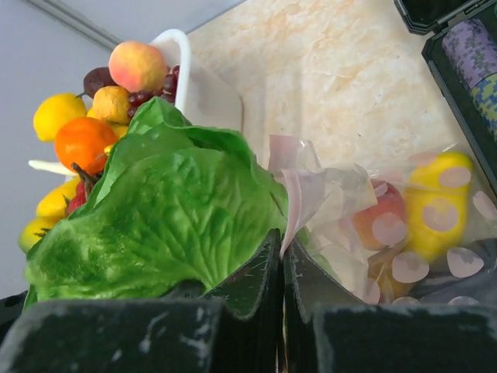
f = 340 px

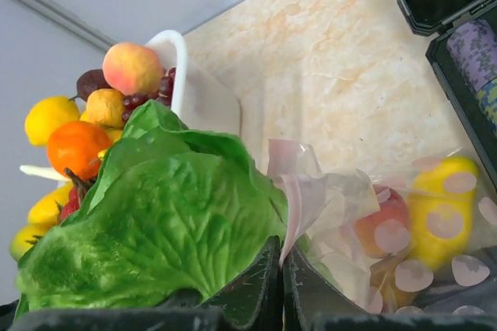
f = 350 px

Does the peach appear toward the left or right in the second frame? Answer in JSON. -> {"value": "left"}
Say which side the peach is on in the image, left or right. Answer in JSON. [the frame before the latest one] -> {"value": "left"}
